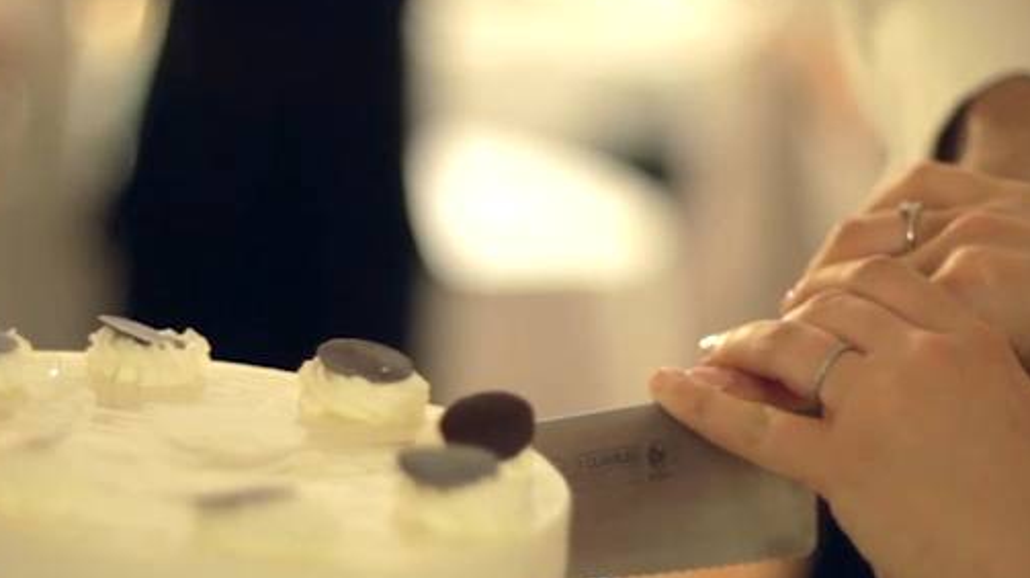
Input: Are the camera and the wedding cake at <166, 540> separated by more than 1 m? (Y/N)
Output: N.
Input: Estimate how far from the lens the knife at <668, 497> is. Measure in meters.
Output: 0.967 m.
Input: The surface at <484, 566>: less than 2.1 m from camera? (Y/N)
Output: Y.
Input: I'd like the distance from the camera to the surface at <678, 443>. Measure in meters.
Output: 0.972 m.
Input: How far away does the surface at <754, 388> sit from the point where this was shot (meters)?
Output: 0.986 m.
